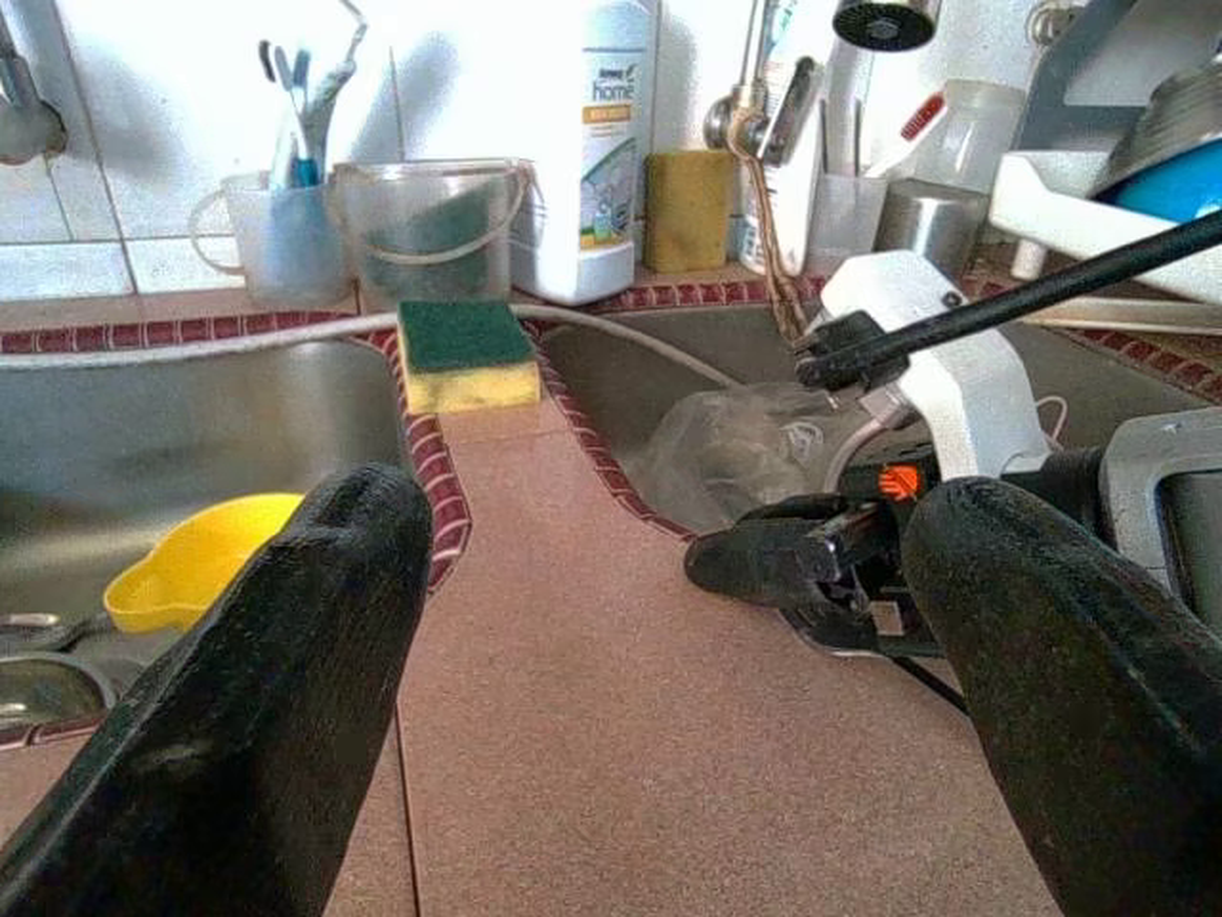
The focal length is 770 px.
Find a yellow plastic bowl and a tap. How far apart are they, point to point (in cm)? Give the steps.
Yellow plastic bowl: pixel (167, 591), depth ~ 43.1 cm
Tap: pixel (31, 125), depth ~ 43.2 cm
Gap in the image plane ~ 27.3 cm
Depth gap = 43.2 - 43.1 = 0.1 cm
Total distance = sqrt(gap in the image plane**2 + depth gap**2) = sqrt(27.3**2 + 0.1**2) = 27.3 cm
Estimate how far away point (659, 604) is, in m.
0.269
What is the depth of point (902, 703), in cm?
23.3
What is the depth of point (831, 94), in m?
0.634
